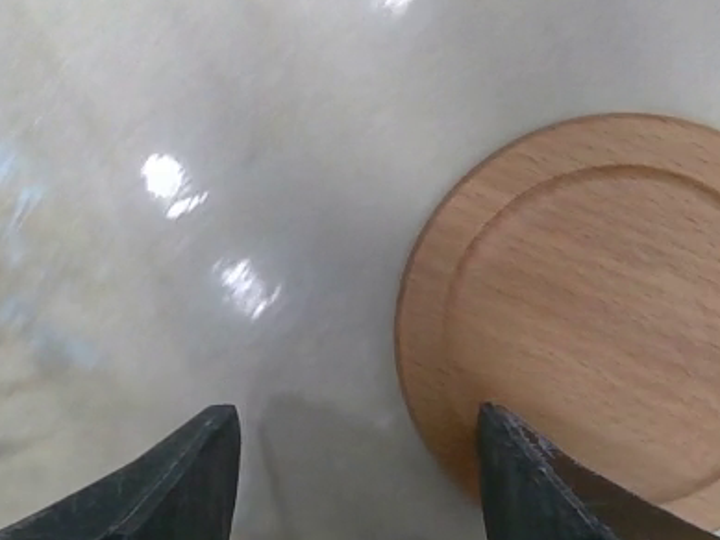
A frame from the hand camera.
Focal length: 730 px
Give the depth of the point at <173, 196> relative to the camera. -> 6.6in
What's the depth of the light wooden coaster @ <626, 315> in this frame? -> 5.7in
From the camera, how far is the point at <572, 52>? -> 6.1in
